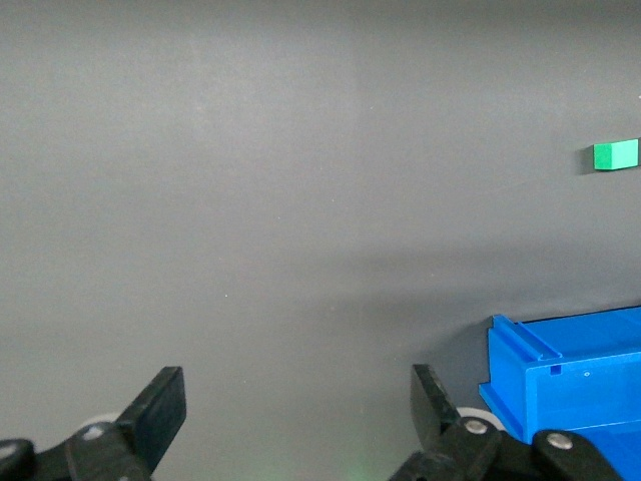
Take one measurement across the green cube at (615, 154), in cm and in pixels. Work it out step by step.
Real size ~ 3.6 cm
Edge pixels: (614, 142), (618, 168)
Size in pixels = sqrt((618 - 614)**2 + (168 - 142)**2) = 26 px
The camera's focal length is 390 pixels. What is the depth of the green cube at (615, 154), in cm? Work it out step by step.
Distance from the camera = focal length * real size / size in pixels = 390 * 3.6 / 26 = 54.0 cm
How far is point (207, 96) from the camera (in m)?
0.518
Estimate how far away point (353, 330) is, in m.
0.595
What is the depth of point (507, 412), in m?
0.546
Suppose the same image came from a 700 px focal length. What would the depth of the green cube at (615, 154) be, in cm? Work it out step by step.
Distance from the camera = focal length * real size / size in pixels = 700 * 3.6 / 26 = 96.9 cm
